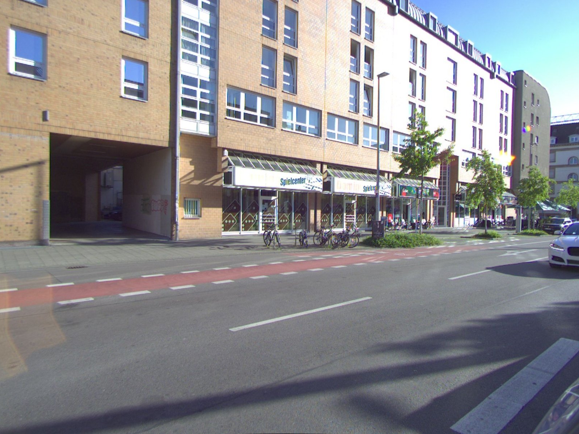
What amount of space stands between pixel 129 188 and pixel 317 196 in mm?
12211

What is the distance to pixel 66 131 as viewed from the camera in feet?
47.1

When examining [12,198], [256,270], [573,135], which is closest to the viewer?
[256,270]

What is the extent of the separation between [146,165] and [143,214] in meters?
2.69

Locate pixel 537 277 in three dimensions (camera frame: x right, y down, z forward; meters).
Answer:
(6.14, 1.44, 8.94)

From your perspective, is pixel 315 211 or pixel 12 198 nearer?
pixel 12 198

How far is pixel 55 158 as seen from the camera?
2345 cm

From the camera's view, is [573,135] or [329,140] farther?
[573,135]

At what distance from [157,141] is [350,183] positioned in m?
13.3

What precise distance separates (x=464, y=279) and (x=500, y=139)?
4220 centimetres

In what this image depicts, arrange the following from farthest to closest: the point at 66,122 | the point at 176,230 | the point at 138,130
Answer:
1. the point at 176,230
2. the point at 138,130
3. the point at 66,122

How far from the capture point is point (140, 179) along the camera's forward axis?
20.8m

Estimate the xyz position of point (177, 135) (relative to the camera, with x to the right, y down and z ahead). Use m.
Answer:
(-5.36, -3.75, 17.17)

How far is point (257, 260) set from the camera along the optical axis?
11.9m

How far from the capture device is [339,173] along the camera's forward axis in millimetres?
24750

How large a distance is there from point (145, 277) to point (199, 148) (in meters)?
11.5

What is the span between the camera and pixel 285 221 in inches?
907

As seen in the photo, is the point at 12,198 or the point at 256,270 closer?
the point at 256,270

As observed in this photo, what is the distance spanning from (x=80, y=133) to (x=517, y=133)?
5067 cm

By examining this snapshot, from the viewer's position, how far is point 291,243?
17416mm

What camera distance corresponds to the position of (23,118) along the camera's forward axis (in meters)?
13.5

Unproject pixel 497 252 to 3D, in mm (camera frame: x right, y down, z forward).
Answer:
(8792, 1433, 15245)

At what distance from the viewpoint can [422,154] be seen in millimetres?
19924
